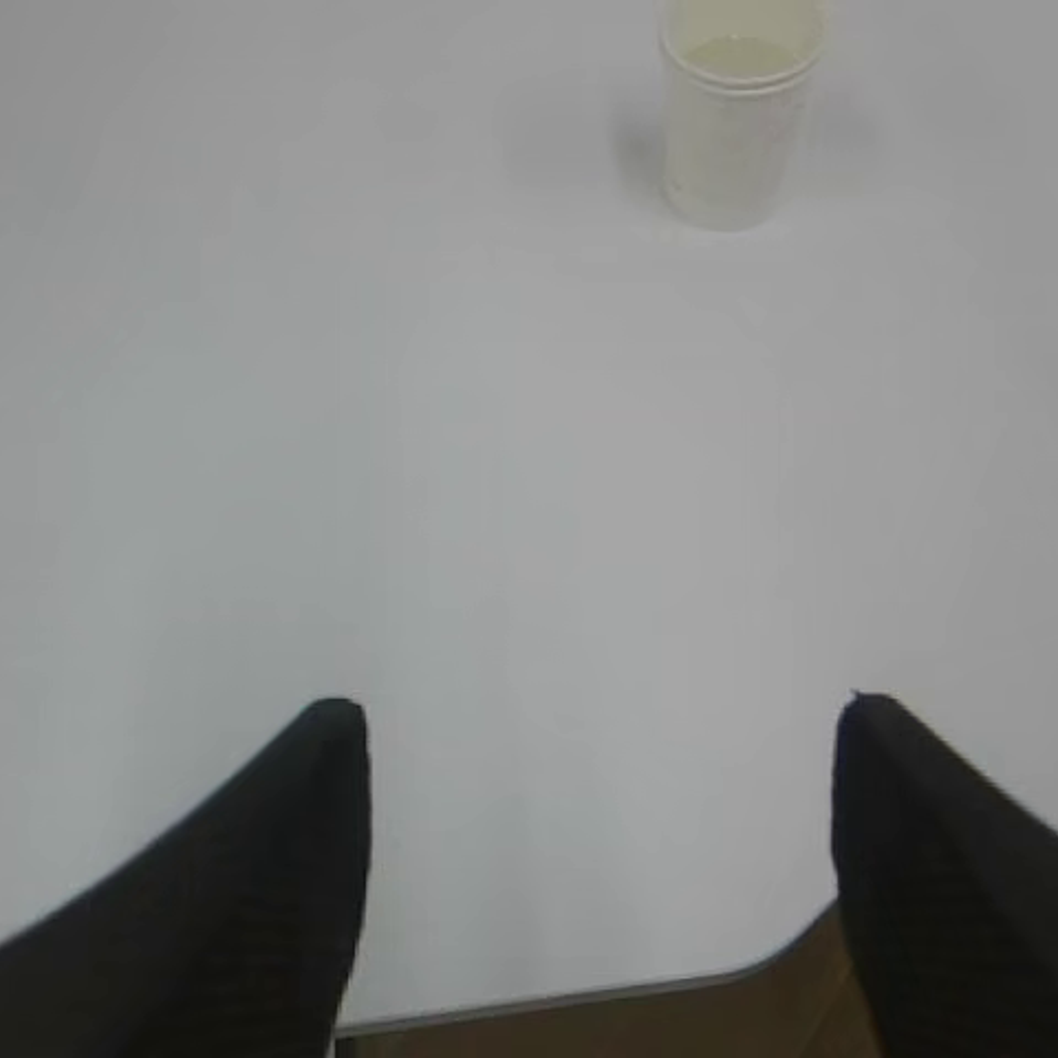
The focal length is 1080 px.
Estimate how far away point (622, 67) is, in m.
0.507
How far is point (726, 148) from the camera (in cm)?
40.4
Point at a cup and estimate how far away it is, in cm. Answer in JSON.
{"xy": [730, 133], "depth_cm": 39.8}
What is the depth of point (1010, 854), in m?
0.086
